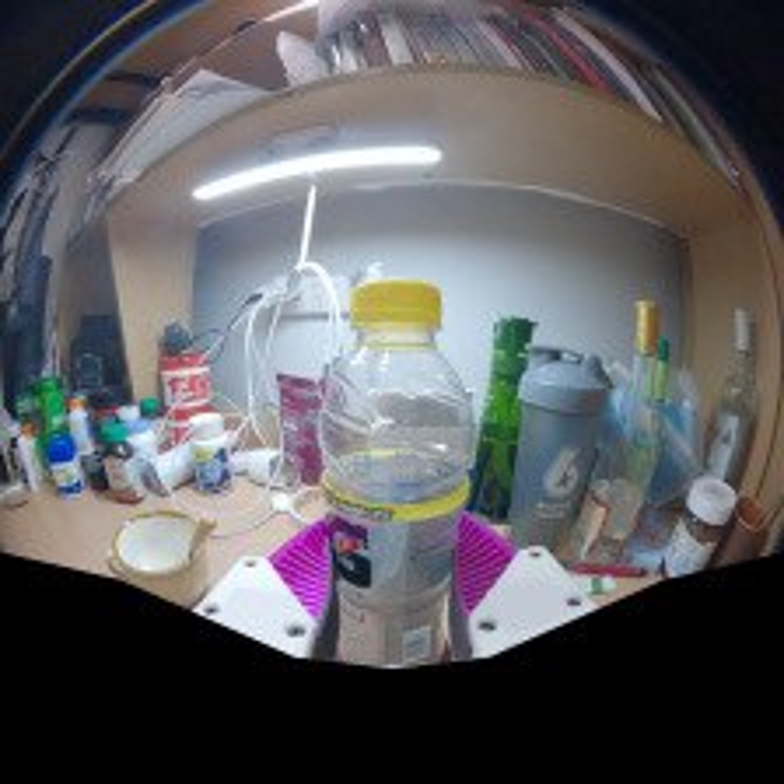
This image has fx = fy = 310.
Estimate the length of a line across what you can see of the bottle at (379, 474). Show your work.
True size ≈ 5.0 cm
Opposite edges: (323, 474), (467, 474)
Size in pixels = 467 − 323 = 144 px
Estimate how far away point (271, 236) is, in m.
0.568
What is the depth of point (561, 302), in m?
0.493
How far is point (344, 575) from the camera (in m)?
0.105
